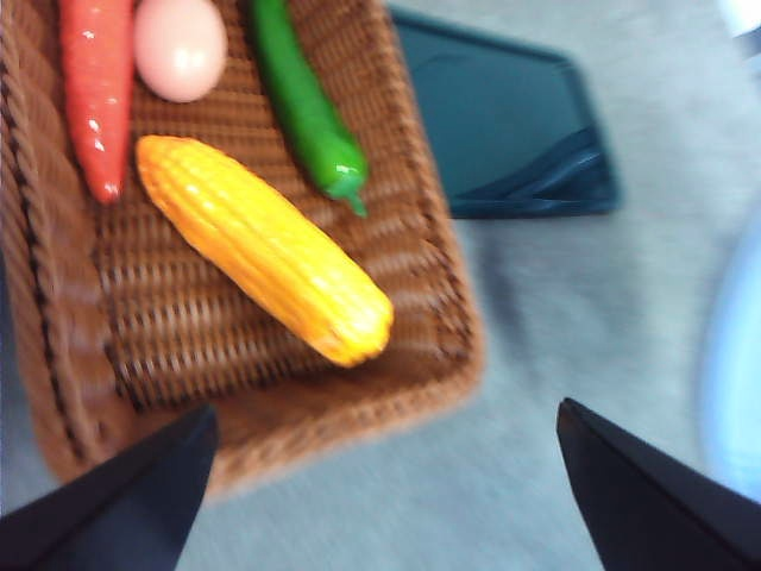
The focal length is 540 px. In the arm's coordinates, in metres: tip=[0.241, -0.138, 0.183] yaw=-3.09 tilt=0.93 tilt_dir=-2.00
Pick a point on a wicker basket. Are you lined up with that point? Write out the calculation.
Wicker basket: at (133, 330)
Spot straight below the gripper: (253, 463)
Gap right in the picture ≈ -0.044 m
Gap up in the picture ≈ 0.060 m
Picture right, in the arm's axes = (cos(yaw), sin(yaw)) = (cos(-3.09), sin(-3.09)) = (-0.999, -0.052)
Picture up, in the arm's axes = (-sin(yaw), cos(yaw)) = (0.052, -0.999)
Move = gap right · picture right + gap up · picture up = -0.044 · (-0.999, -0.052) + 0.060 · (0.052, -0.999) = (0.047, -0.058) m
Goal = tip + move = (0.241, -0.138) + (0.047, -0.058) = (0.288, -0.196) m
Length of the move = √(0.047² + (-0.058)²) = 0.075 m
Lined up (within 0.02 m)? 0.075 ≥ 0.02, so no
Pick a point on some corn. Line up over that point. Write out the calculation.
Corn: at (241, 225)
Spot straight below the gripper: (253, 463)
Gap right in the picture ≈ -0.014 m
Gap up in the picture ≈ 0.100 m
Picture right, in the arm's axes = (cos(yaw), sin(yaw)) = (cos(-3.09), sin(-3.09)) = (-0.999, -0.052)
Picture up, in the arm's axes = (-sin(yaw), cos(yaw)) = (0.052, -0.999)
Move = gap right · picture right + gap up · picture up = -0.014 · (-0.999, -0.052) + 0.100 · (0.052, -0.999) = (0.019, -0.099) m
Goal = tip + move = (0.241, -0.138) + (0.019, -0.099) = (0.260, -0.237) m
Length of the move = √(0.019² + (-0.099)²) = 0.101 m
Lined up before moving (within 0.02 m)? 0.101 ≥ 0.02, so no
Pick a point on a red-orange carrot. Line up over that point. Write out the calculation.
Red-orange carrot: at (96, 26)
Spot straight below the gripper: (253, 463)
Gap right in the picture ≈ -0.086 m
Gap up in the picture ≈ 0.177 m
Picture right, in the arm's axes = (cos(yaw), sin(yaw)) = (cos(-3.09), sin(-3.09)) = (-0.999, -0.052)
Picture up, in the arm's axes = (-sin(yaw), cos(yaw)) = (0.052, -0.999)
Move = gap right · picture right + gap up · picture up = -0.086 · (-0.999, -0.052) + 0.177 · (0.052, -0.999) = (0.095, -0.172) m
Goal = tip + move = (0.241, -0.138) + (0.095, -0.172) = (0.336, -0.310) m
Length of the move = √(0.095² + (-0.172)²) = 0.196 m
Lined up before moving (within 0.02 m)? 0.196 ≥ 0.02, so no
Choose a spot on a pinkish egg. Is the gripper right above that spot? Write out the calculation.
Pinkish egg: at (181, 38)
Spot straight below the gripper: (253, 463)
Gap right in the picture ≈ -0.052 m
Gap up in the picture ≈ 0.188 m
Picture right, in the arm's axes = (cos(yaw), sin(yaw)) = (cos(-3.09), sin(-3.09)) = (-0.999, -0.052)
Picture up, in the arm's axes = (-sin(yaw), cos(yaw)) = (0.052, -0.999)
Move = gap right · picture right + gap up · picture up = -0.052 · (-0.999, -0.052) + 0.188 · (0.052, -0.999) = (0.062, -0.185) m
Goal = tip + move = (0.241, -0.138) + (0.062, -0.185) = (0.303, -0.323) m
Length of the move = √(0.062² + (-0.185)²) = 0.195 m
Lined up (within 0.02 m)? 0.195 ≥ 0.02, so no
